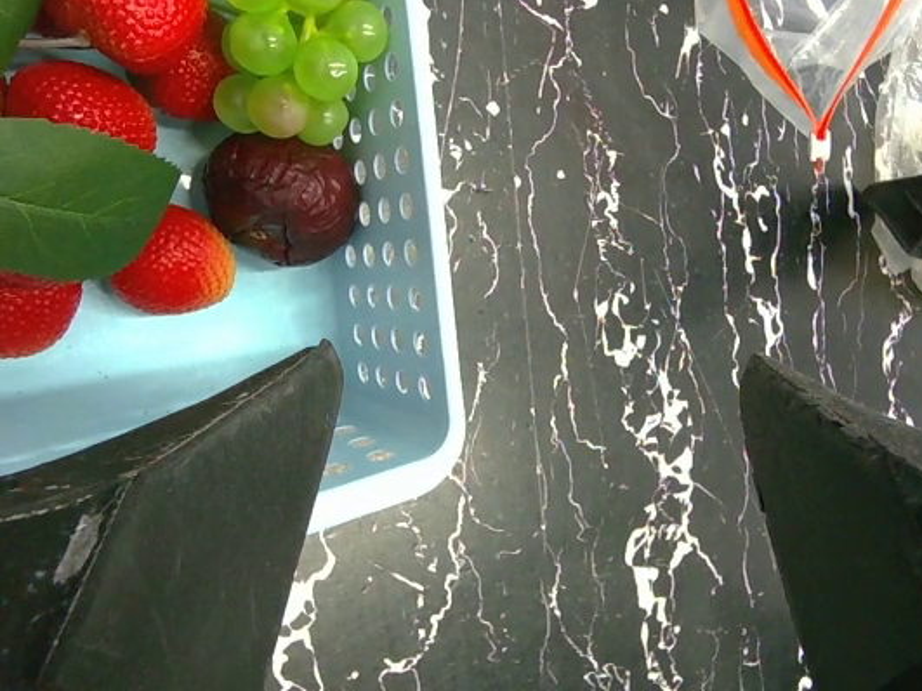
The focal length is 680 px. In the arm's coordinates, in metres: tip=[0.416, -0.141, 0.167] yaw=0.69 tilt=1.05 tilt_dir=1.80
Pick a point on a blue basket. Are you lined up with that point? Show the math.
Blue basket: pixel (125, 368)
Spot straight below the gripper: (308, 331)
Error right in the image ≈ -0.062 m
Error up in the image ≈ -0.011 m
Image right, in the arm's axes = (cos(yaw), sin(yaw)) = (cos(0.69), sin(0.69)) = (0.771, 0.637)
Image up, in the arm's axes = (-sin(yaw), cos(yaw)) = (-0.637, 0.771)
Move = error right × image right + error up × image up = -0.062 × (0.771, 0.637) + (-0.011) × (-0.637, 0.771) = (-0.041, -0.048) m
New position = tip + move = (0.416, -0.141) + (-0.041, -0.048) = (0.375, -0.189) m
Distance to move = √((-0.041)² + (-0.048)²) = 0.063 m
Lined up (within 0.02 m)? 0.063 ≥ 0.02, so no
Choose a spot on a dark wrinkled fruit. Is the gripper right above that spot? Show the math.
Dark wrinkled fruit: pixel (283, 197)
Spot straight below the gripper: (308, 331)
Error right in the image ≈ -0.025 m
Error up in the image ≈ 0.045 m
Image right, in the arm's axes = (cos(yaw), sin(yaw)) = (cos(0.69), sin(0.69)) = (0.771, 0.637)
Image up, in the arm's axes = (-sin(yaw), cos(yaw)) = (-0.637, 0.771)
Move = error right × image right + error up × image up = -0.025 × (0.771, 0.637) + 0.045 × (-0.637, 0.771) = (-0.048, 0.019) m
New position = tip + move = (0.416, -0.141) + (-0.048, 0.019) = (0.368, -0.122) m
Distance to move = √((-0.048)² + 0.019²) = 0.052 m
Lined up (within 0.02 m)? 0.052 ≥ 0.02, so no
